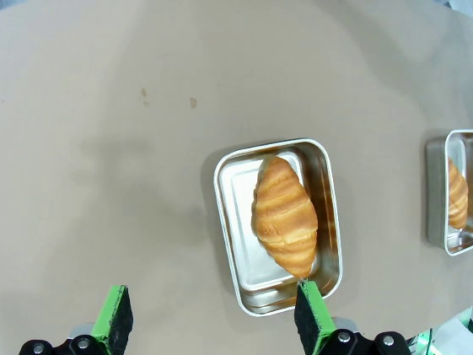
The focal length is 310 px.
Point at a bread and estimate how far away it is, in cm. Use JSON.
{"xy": [286, 219], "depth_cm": 32.0}
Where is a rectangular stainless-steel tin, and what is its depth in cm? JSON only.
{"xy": [266, 288], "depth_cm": 37.7}
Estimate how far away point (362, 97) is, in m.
0.35
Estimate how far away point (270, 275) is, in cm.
37.4
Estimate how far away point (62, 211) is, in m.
0.35
